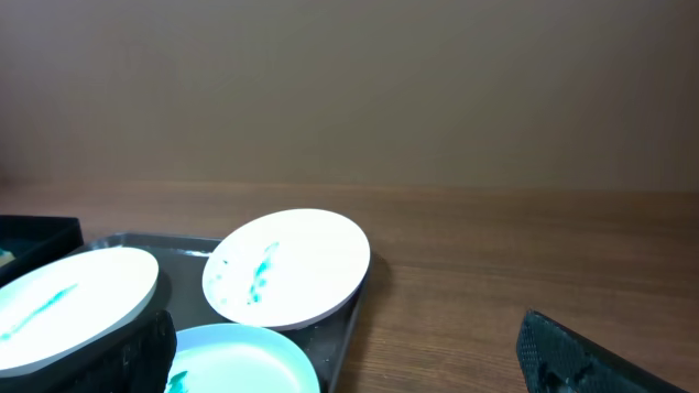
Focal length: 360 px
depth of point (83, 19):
621mm
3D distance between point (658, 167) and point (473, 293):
396mm
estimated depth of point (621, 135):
523mm
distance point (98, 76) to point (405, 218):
629mm
